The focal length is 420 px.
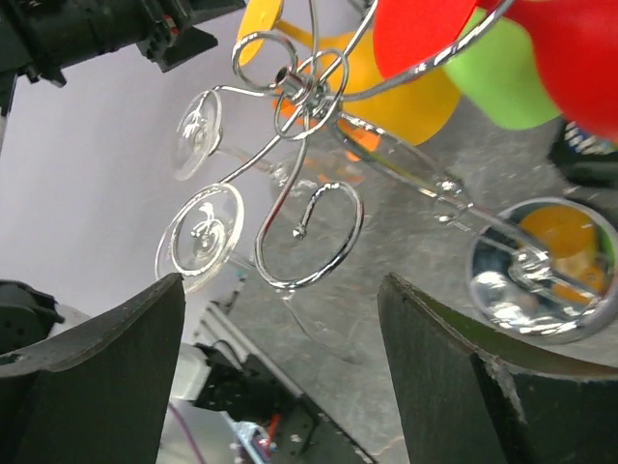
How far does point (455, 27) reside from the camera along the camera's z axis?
0.13m

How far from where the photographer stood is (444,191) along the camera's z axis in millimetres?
267

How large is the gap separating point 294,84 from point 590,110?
0.14m

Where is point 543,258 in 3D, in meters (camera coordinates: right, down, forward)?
(0.222, 0.025, 0.407)

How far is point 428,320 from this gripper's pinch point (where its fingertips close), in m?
0.06

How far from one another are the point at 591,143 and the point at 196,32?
0.44m

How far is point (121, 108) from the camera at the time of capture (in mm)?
703

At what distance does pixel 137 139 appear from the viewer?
2.395ft

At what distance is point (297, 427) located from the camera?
0.56m

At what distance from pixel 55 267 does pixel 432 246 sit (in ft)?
2.04

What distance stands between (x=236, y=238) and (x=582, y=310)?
0.33 metres

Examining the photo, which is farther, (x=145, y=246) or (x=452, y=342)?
(x=145, y=246)

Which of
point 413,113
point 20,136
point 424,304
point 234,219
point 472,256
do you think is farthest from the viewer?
point 20,136

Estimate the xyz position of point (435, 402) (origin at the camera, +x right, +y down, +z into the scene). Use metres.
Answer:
(0.028, 0.038, 0.095)

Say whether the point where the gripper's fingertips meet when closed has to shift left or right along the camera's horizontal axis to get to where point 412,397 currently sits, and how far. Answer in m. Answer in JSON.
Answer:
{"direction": "right", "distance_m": 0.037}

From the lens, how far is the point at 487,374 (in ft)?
0.23

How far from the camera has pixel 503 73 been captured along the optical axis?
0.843ft

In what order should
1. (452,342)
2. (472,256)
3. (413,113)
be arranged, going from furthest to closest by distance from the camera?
(472,256), (413,113), (452,342)

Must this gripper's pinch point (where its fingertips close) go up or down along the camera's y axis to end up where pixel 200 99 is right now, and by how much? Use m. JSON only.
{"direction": "up", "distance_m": 0.117}

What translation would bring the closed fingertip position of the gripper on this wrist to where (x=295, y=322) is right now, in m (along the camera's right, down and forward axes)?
(-0.012, 0.126, 0.514)

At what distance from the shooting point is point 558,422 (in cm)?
5.6

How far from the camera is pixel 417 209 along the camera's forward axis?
56.8 cm

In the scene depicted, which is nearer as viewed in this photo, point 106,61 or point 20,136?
point 20,136

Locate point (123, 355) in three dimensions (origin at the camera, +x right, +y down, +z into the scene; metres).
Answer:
(-0.041, 0.027, 0.090)

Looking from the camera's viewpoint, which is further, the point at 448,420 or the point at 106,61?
the point at 106,61

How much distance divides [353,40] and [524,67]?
0.346 feet

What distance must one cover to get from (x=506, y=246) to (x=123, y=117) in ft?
2.06
